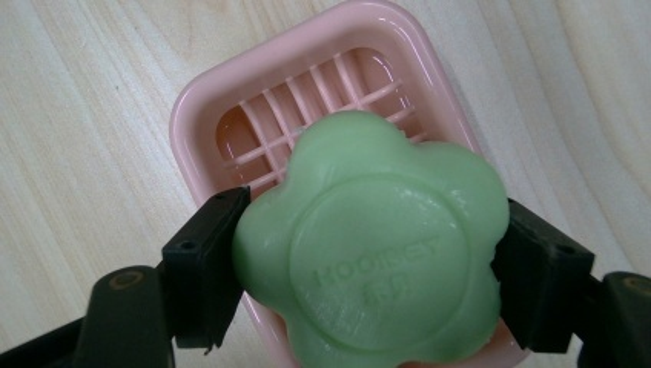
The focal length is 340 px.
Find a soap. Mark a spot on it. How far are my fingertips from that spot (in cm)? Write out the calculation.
Where the fingertips would meet: pixel (351, 203), depth ≈ 11.2 cm
Soap: pixel (364, 241), depth ≈ 6.5 cm
Ahead = object depth - fingertip depth = 6.5 - 11.2 = -4.7 cm
Right of the fingertips ≈ -0.1 cm
Down from the fingertips ≈ 0.5 cm
Straight-line distance = sqrt(ahead^2 + right^2 + down^2) = sqrt((-4.7)^2 + (-0.1)^2 + 0.5^2) = 4.7 cm
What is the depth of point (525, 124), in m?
0.125
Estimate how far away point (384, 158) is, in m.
0.065
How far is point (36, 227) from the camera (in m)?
0.143
